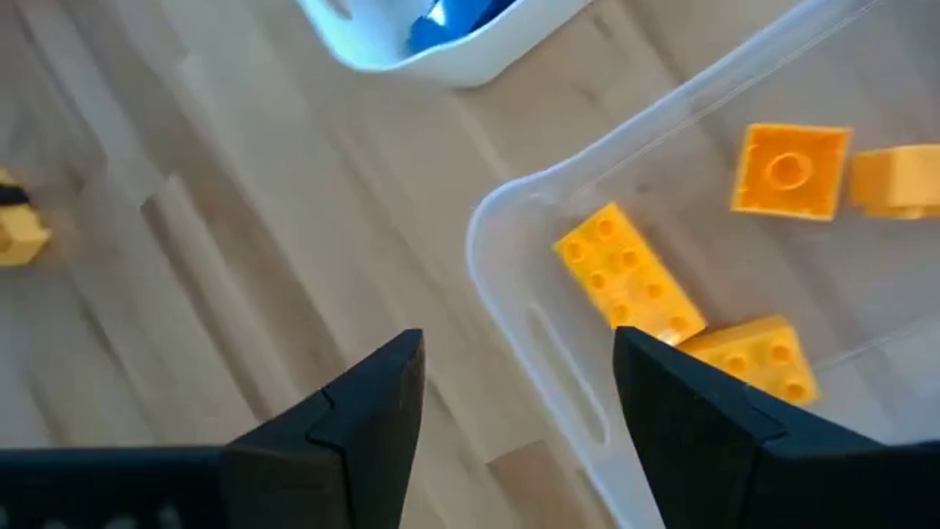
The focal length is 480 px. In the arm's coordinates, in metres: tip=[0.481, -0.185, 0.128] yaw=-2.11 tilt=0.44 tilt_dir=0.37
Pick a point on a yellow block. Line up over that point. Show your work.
Yellow block: at (755, 351)
Spot straight below the gripper: (584, 289)
Offset right in the image ≈ 0.066 m
Offset up in the image ≈ -0.022 m
Image right, in the arm's axes = (cos(yaw), sin(yaw)) = (cos(-2.11), sin(-2.11)) = (-0.513, -0.858)
Image up, in the arm's axes = (-sin(yaw), cos(yaw)) = (0.858, -0.513)
Move = offset right * image right + offset up * image up = 0.066 * (-0.513, -0.858) + (-0.022) * (0.858, -0.513) = (-0.053, -0.045) m
Target = tip + move = (0.481, -0.185) + (-0.053, -0.045) = (0.428, -0.230) m
Length of the move = sqrt((-0.053)^2 + (-0.045)^2) = 0.070 m
Already lined up (within 0.02 m)? 0.070 >= 0.02, so no
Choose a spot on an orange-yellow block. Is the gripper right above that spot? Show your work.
Orange-yellow block: at (638, 296)
Spot straight below the gripper: (584, 289)
Offset right in the image ≈ 0.021 m
Offset up in the image ≈ -0.002 m
Image right, in the arm's axes = (cos(yaw), sin(yaw)) = (cos(-2.11), sin(-2.11)) = (-0.513, -0.858)
Image up, in the arm's axes = (-sin(yaw), cos(yaw)) = (0.858, -0.513)
Move = offset right * image right + offset up * image up = 0.021 * (-0.513, -0.858) + (-0.002) * (0.858, -0.513) = (-0.012, -0.017) m
Target = tip + move = (0.481, -0.185) + (-0.012, -0.017) = (0.469, -0.202) m
Length of the move = sqrt((-0.012)^2 + (-0.017)^2) = 0.021 m
Lined up (within 0.02 m)? 0.021 >= 0.02, so no
